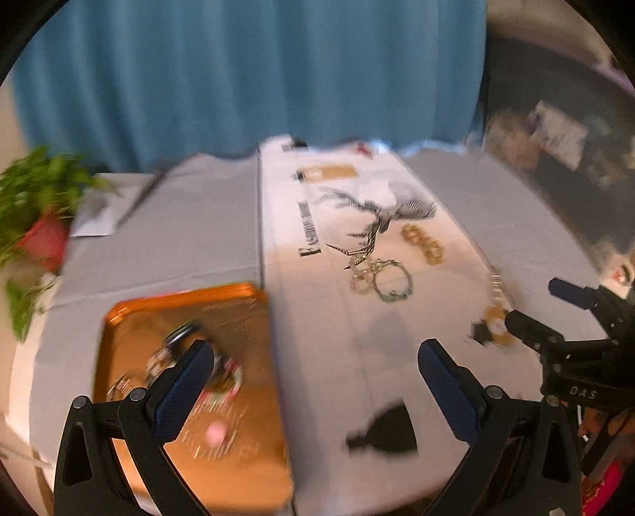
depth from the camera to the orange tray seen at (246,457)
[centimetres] 17.1 cm
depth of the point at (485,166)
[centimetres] 49.4 cm
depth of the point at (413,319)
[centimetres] 25.5 cm
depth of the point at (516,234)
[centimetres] 33.5 cm
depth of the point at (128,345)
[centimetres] 24.2 cm
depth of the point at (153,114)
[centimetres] 37.8 cm
